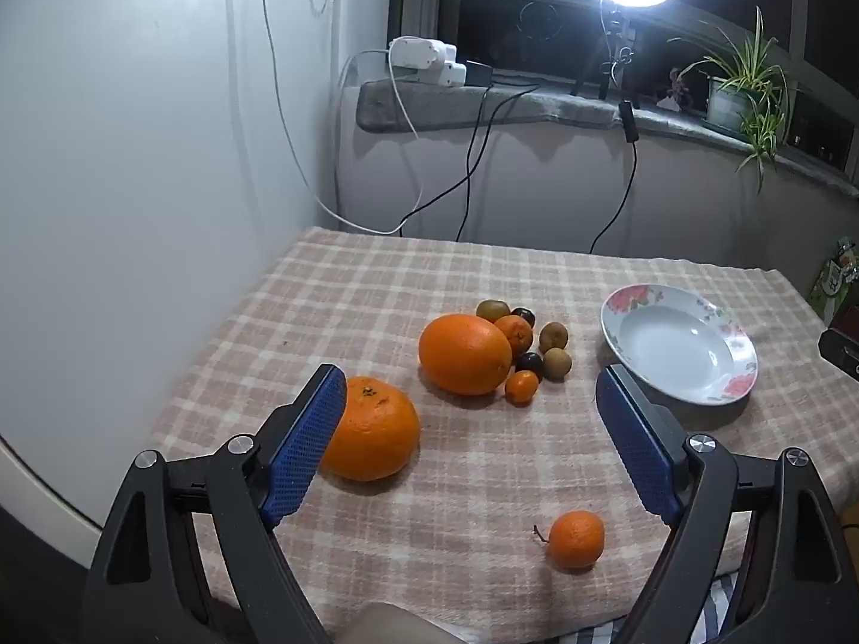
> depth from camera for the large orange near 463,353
26.1cm
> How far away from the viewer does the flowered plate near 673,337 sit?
34.6cm
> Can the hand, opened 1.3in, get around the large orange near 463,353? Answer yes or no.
No
